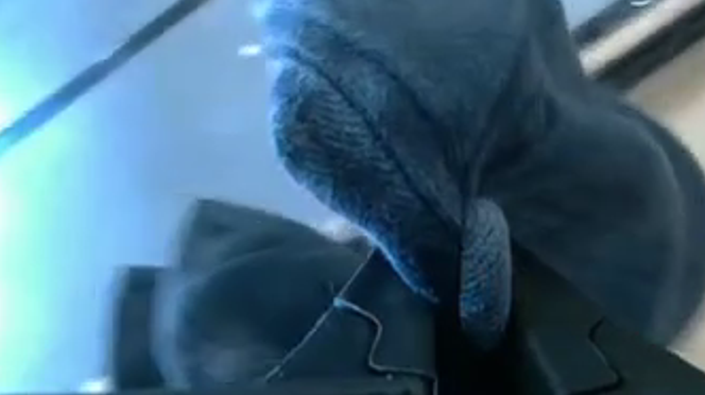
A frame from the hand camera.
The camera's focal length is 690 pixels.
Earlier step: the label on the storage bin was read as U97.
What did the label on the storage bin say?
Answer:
U97
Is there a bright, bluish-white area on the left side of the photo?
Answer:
Yes, the left side has a bright, bluish-white area.
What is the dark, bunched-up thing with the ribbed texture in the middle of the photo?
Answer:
It is a soft piece of dark fabric, possibly a knitted hat or other clothing.
Which is nearer to us in this shot, the surface at (650,319) or the spot at (444,96)? Return JSON.
Answer:
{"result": "spot at (444,96)"}
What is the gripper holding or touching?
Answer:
A dark, soft piece of fabric
Distance from camera: which is greater, the surface at (96,18) or the surface at (489,283)? Return JSON.
Answer:
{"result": "surface at (96,18)"}
What distance is there between the surface at (650,319) and the spot at (444,96)? In inches, please. Return JSON.
Answer:
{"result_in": 2.6}
Could you estimate how much farther the surface at (69,88) is from the camera than the surface at (514,260)? In inches, please. Return JSON.
Answer:
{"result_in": 83.0}
